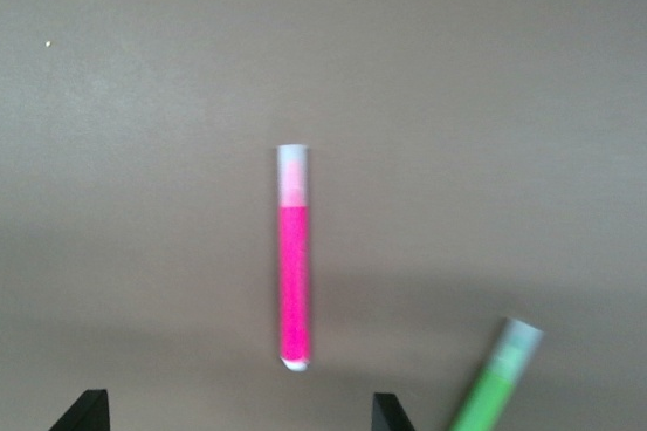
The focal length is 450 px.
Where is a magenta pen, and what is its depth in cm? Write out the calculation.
Position in the image: (293, 268)
Endpoints: (292, 144), (294, 370)
Size in pixels = sqrt((294 - 292)^2 + (370 - 144)^2) = 226 px
Real size: about 13.2 cm
Depth = focal length * real size / size in pixels = 450 * 13.2 / 226 = 26.3 cm
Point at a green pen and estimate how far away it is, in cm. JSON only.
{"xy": [490, 396], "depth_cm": 26.6}
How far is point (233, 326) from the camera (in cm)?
28.1
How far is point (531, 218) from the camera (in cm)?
26.1
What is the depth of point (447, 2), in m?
0.251
